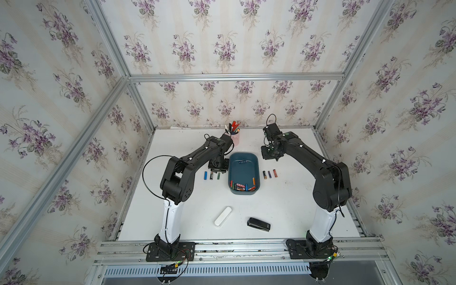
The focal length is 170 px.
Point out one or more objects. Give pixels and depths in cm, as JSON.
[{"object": "pens in cup", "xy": [233, 128], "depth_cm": 108.6}, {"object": "white rectangular case", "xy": [219, 221], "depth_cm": 79.6}, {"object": "black stapler", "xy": [252, 222], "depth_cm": 79.1}]
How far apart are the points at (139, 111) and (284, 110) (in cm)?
95.5
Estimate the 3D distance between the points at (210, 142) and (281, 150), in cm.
28.2
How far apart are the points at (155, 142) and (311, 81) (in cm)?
105.4
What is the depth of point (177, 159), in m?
0.57
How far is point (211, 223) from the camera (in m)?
0.82
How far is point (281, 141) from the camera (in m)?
0.67
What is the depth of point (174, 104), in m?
1.12
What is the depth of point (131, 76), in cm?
95.3
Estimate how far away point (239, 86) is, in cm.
104.5
